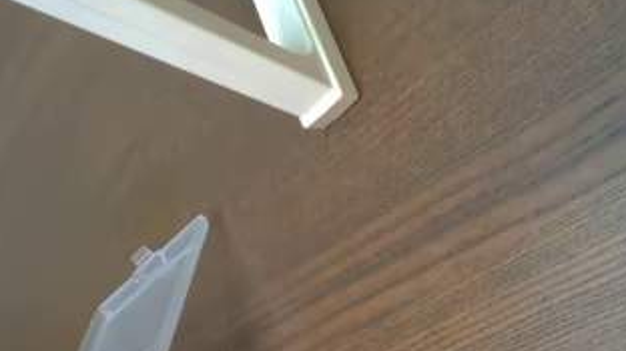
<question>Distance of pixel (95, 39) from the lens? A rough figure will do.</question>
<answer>44 cm</answer>
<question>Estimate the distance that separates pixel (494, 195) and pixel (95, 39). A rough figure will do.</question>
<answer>31 cm</answer>
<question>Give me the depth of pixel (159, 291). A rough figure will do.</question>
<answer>35 cm</answer>
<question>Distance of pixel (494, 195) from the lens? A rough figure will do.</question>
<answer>22 cm</answer>
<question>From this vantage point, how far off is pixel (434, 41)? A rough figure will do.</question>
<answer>25 cm</answer>
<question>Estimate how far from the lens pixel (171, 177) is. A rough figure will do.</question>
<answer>37 cm</answer>
